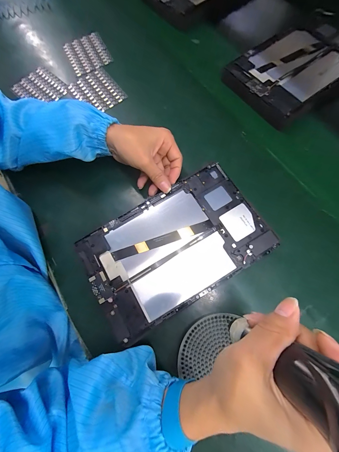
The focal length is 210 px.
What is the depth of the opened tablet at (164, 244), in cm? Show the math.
Edge pixels: (96, 299), (245, 199)
Actual size ≈ 24.3 cm
Size in pixels = √((245 - 96)² + (299 - 199)²) = 179 px
Distance = focal length × actual size / size in pixels = 210 × 24.3 / 179 = 28.5 cm
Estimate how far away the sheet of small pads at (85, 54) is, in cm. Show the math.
Edge pixels: (69, 62), (105, 45)
Actual size ≈ 8.2 cm
Size in pixels = √((105 - 69)² + (62 - 45)²) = 40 px
Distance = focal length × actual size / size in pixels = 210 × 8.2 / 40 = 43.0 cm
